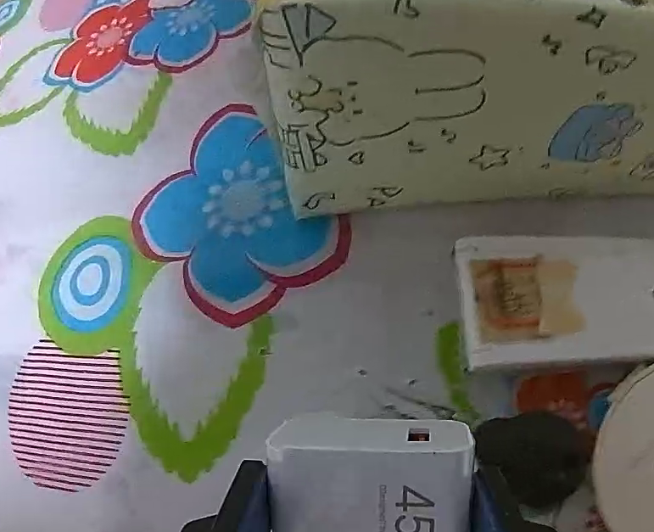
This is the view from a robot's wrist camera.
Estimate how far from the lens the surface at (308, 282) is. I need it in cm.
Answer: 18.2 centimetres.
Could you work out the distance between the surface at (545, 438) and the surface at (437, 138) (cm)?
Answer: 10.0 centimetres.
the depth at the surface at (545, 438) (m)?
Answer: 0.150 metres.
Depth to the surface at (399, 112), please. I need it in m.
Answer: 0.133 metres.
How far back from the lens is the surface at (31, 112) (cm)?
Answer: 23.5 centimetres.
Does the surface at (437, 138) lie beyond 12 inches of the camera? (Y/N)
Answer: N.
